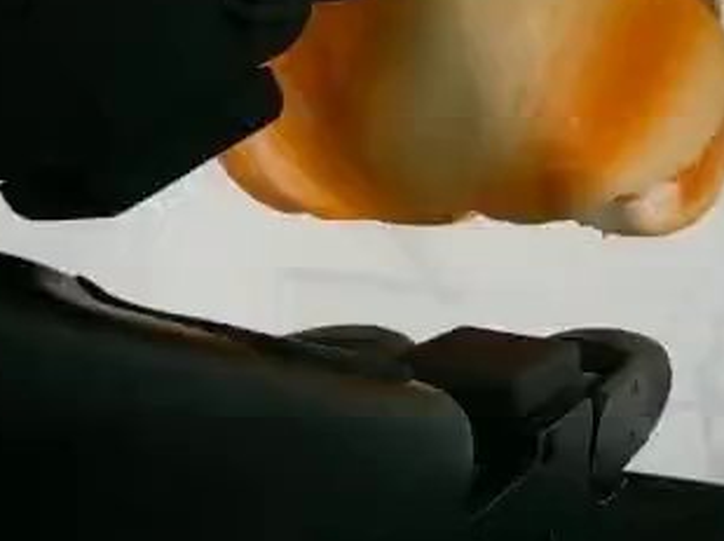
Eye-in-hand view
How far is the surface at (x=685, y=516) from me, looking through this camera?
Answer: About 72 cm
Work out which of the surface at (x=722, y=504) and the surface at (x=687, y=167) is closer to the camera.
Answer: The surface at (x=687, y=167)
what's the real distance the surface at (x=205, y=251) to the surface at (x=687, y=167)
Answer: About 21 cm
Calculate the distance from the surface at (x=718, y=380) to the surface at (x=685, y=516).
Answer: About 45 cm
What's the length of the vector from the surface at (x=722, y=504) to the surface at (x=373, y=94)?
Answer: About 68 cm
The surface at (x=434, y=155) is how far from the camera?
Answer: About 15 cm
